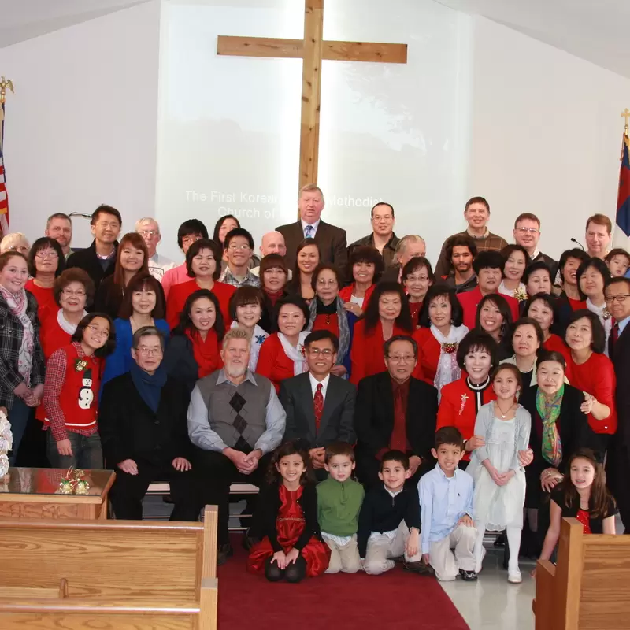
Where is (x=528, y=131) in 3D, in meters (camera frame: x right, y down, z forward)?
(1.83, -1.58, 8.02)

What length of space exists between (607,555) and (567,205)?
557 centimetres

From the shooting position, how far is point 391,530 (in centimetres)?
451

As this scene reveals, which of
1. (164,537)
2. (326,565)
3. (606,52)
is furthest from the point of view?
(606,52)

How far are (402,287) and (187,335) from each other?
1.21m

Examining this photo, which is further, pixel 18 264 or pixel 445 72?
pixel 445 72

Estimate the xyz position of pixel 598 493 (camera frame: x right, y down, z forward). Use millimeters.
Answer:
(1303, 819, 4281)

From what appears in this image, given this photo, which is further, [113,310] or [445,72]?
[445,72]

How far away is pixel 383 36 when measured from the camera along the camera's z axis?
7934mm

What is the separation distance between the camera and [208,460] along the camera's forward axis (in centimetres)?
462

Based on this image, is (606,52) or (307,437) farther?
(606,52)

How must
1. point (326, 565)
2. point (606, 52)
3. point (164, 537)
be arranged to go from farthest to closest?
point (606, 52)
point (326, 565)
point (164, 537)

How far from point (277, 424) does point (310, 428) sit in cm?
19

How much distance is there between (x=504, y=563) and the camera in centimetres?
460

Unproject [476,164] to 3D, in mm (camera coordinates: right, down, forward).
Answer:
(1387, -1292, 7992)

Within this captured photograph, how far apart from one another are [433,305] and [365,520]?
1280mm

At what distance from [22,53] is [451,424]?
5142 millimetres

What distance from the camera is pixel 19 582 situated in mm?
2746

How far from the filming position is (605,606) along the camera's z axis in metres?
2.91

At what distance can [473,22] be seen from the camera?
314 inches

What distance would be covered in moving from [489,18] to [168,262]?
3705 mm

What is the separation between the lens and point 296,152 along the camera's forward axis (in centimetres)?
796

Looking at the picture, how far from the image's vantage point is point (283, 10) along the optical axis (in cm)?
790
